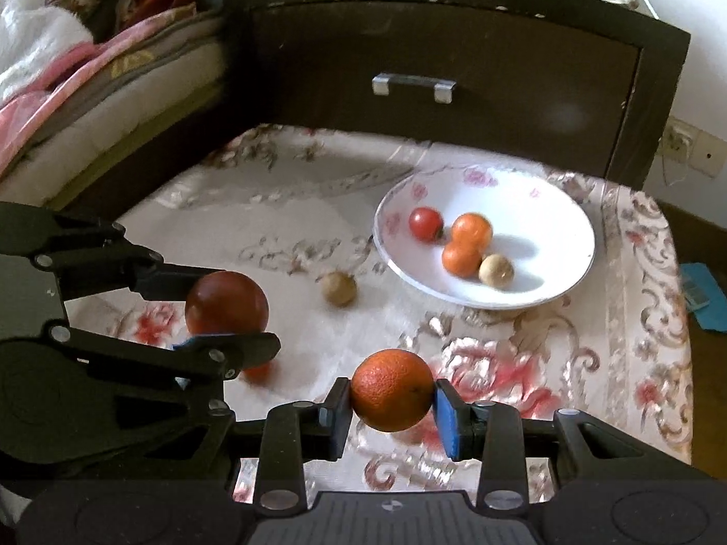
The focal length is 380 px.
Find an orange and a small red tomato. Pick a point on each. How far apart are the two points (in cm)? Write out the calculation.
Orange: at (391, 388), depth ≈ 13.6 cm
Small red tomato: at (425, 220), depth ≈ 31.6 cm
Gap across the image ≈ 9.9 cm
Depth gap = 31.6 − 13.6 = 18.0 cm
Straight-line distance = √(gap across the image² + depth gap²) = √(9.9² + 18.0²) = 20.5 cm
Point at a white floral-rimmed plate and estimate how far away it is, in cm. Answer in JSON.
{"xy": [542, 230], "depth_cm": 32.6}
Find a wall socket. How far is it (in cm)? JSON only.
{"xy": [706, 158], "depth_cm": 57.6}
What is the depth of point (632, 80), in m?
0.28
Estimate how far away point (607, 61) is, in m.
0.28
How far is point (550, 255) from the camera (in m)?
0.31
